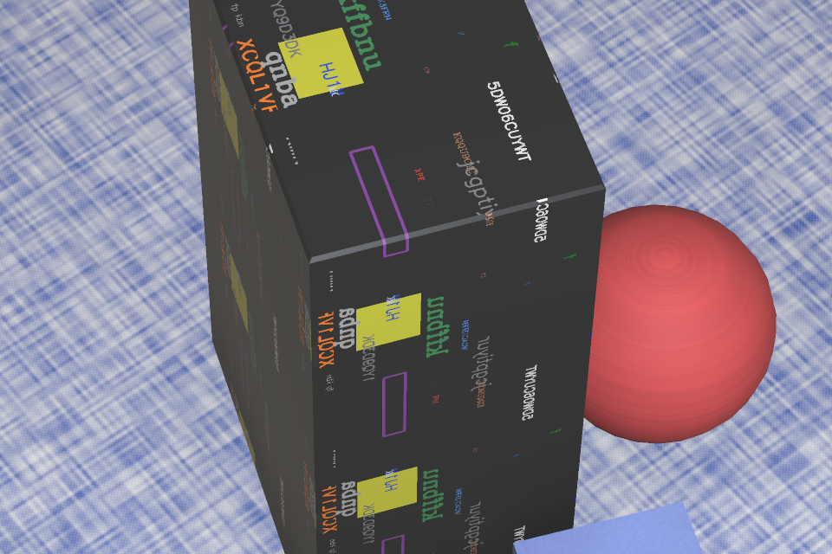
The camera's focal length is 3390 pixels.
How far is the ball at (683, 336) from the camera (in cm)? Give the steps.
Physical size: about 5.4 cm
Edges: (673, 441), (695, 211)
Size in pixels = sqrt((695 - 673)^2 + (441 - 211)^2) = 231 px
Depth = focal length * physical size / size in pixels = 3390 * 5.4 / 231 = 79.2 cm
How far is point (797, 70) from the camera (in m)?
0.887
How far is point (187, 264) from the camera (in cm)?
84.9
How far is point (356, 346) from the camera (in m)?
0.684
